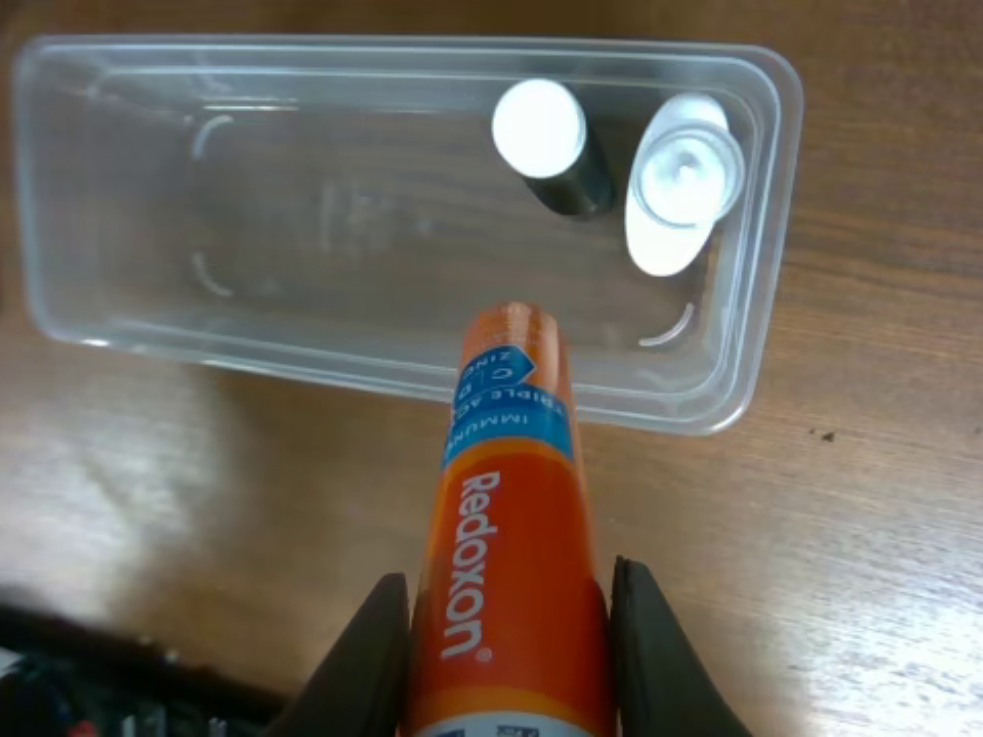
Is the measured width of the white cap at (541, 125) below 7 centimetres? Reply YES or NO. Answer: YES
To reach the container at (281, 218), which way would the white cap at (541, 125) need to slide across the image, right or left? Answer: Left
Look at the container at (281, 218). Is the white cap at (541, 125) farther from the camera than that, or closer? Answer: Closer
